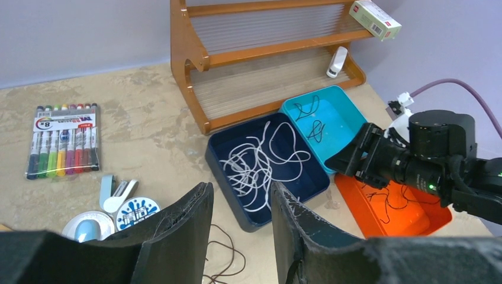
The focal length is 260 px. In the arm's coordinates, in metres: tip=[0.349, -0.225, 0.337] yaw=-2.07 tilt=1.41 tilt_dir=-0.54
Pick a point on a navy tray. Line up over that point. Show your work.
Navy tray: at (311, 183)
Going straight down, the gripper lands at: (198, 264)
Offset right in the picture ≈ 0.212 m
Offset up in the picture ≈ 0.161 m
Picture right, in the arm's axes = (cos(yaw), sin(yaw)) = (cos(-2.07), sin(-2.07)) = (-0.479, -0.878)
Picture up, in the arm's axes = (-sin(yaw), cos(yaw)) = (0.878, -0.479)
Move = offset right × picture right + offset up × picture up = 0.212 × (-0.479, -0.878) + 0.161 × (0.878, -0.479) = (0.040, -0.263) m
New position = tip + move = (0.349, -0.225) + (0.040, -0.263) = (0.389, -0.488) m
Length of the move = √(0.040² + (-0.263)²) = 0.266 m
Lined up to begin with (within 0.02 m)? 0.266 ≥ 0.02, so no
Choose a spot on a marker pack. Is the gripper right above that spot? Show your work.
Marker pack: at (65, 140)
Going straight down, the gripper lands at: (198, 264)
Offset right in the picture ≈ -0.252 m
Offset up in the picture ≈ 0.183 m
Picture right, in the arm's axes = (cos(yaw), sin(yaw)) = (cos(-2.07), sin(-2.07)) = (-0.479, -0.878)
Picture up, in the arm's axes = (-sin(yaw), cos(yaw)) = (0.878, -0.479)
Move = offset right × picture right + offset up × picture up = -0.252 × (-0.479, -0.878) + 0.183 × (0.878, -0.479) = (0.281, 0.134) m
New position = tip + move = (0.349, -0.225) + (0.281, 0.134) = (0.630, -0.091) m
Length of the move = √(0.281² + 0.134²) = 0.311 m
Lined up (within 0.02 m)? 0.311 ≥ 0.02, so no
